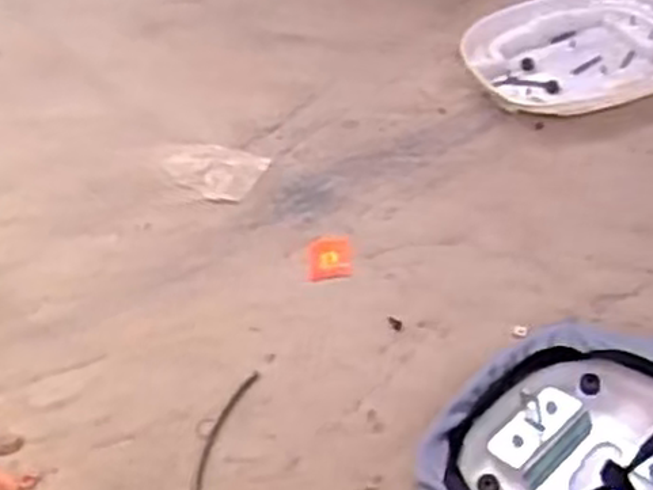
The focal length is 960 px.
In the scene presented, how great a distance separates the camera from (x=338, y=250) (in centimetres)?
120.5

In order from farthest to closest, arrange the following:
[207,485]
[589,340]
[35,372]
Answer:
[35,372] > [207,485] > [589,340]

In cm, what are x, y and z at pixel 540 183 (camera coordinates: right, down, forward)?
(29.0, -8.3, 128.7)

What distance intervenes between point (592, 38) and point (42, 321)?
2.991 ft

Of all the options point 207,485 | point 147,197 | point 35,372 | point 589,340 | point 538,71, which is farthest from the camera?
point 538,71

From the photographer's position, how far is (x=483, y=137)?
1365 mm

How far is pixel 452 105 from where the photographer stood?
1.426m

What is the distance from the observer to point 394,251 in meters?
1.191

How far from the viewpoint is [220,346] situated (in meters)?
1.101

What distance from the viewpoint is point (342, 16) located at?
1.582 metres

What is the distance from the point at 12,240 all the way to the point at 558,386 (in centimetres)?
73.7

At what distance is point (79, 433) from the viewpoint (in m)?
1.033

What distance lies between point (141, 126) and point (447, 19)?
0.552m

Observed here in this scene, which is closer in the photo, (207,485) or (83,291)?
(207,485)

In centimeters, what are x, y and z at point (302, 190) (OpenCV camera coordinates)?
(-3.2, -7.3, 130.0)

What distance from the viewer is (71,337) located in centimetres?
113.5

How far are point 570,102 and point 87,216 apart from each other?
689 mm

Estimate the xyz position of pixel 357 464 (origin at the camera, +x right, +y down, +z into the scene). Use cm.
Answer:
(3.2, 22.3, 96.9)

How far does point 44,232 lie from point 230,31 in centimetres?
52.6

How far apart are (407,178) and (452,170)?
0.064 m

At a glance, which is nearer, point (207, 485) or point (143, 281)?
point (207, 485)

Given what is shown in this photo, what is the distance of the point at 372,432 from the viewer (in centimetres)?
99.8

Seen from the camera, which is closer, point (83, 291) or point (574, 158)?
point (83, 291)
